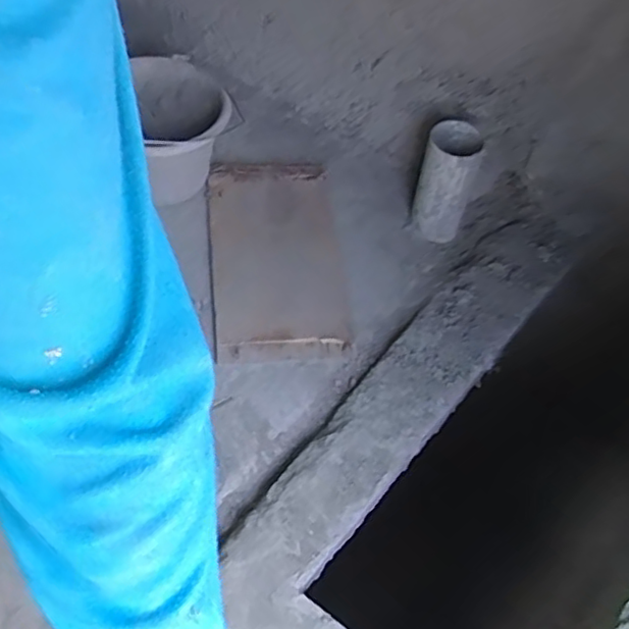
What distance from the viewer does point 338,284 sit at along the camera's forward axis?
107.5cm

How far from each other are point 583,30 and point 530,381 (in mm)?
598

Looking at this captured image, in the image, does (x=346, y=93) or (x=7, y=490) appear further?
(x=346, y=93)

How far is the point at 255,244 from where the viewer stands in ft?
3.607

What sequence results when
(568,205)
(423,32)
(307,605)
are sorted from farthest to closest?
(568,205)
(423,32)
(307,605)

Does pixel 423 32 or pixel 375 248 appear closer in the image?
pixel 423 32

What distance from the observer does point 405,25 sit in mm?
965

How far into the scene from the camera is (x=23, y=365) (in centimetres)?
23.6

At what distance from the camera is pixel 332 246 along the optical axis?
1.131 m

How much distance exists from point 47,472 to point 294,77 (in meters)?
1.045

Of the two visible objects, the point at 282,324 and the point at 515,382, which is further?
the point at 515,382

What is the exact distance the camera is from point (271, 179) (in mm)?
1150

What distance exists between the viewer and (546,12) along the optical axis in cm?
82.9

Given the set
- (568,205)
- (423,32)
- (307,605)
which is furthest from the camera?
(568,205)

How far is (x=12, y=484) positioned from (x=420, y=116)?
0.958m

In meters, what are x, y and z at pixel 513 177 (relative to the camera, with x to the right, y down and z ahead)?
(0.334, -0.229, 1.073)

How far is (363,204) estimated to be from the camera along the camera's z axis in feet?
3.837

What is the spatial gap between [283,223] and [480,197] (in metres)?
0.348

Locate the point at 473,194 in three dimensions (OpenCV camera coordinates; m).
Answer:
(0.276, -0.208, 1.108)

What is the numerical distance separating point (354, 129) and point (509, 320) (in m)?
0.463

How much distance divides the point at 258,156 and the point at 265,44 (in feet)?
0.670

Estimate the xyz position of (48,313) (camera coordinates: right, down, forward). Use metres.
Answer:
(-0.090, 0.000, 0.219)

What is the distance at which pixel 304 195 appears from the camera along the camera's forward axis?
1171 millimetres
